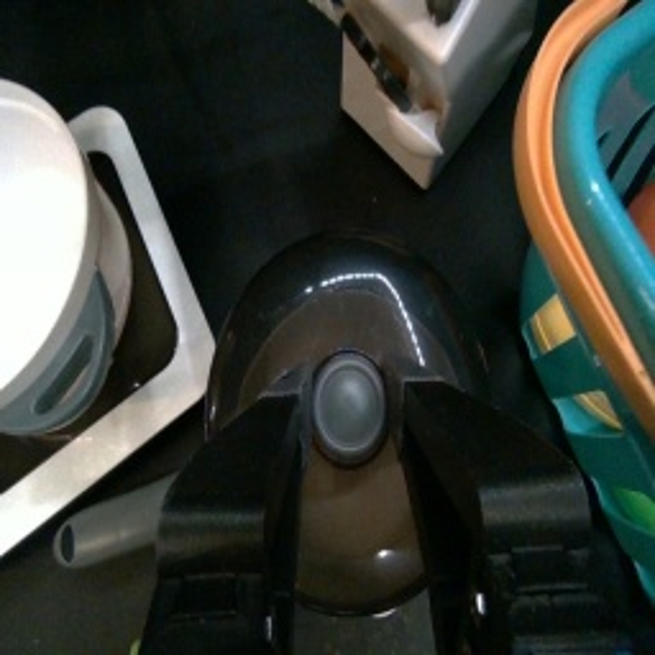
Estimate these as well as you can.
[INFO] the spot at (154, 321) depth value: 23.5 centimetres
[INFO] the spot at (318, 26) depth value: 31.5 centimetres
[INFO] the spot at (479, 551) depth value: 7.3 centimetres
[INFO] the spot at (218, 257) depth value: 26.7 centimetres
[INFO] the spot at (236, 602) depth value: 6.8 centimetres
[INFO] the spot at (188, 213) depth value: 27.6 centimetres
